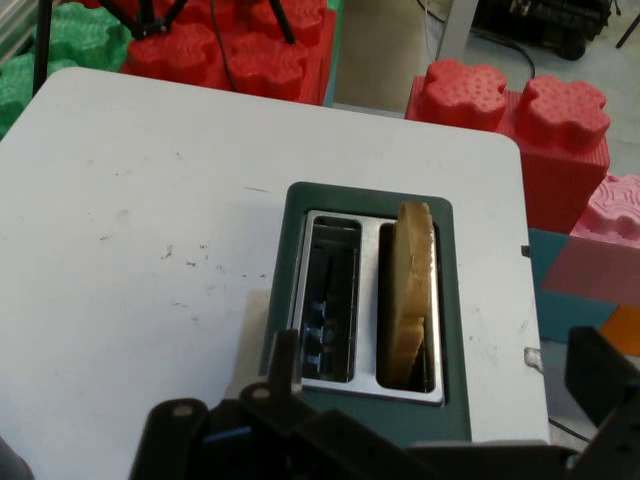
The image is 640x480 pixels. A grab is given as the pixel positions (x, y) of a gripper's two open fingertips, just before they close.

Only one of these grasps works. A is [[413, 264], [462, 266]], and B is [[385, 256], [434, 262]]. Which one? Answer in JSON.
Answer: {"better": "B", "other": "finger_hits_object"}

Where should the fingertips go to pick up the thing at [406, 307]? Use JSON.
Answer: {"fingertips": [[381, 269], [437, 276]]}

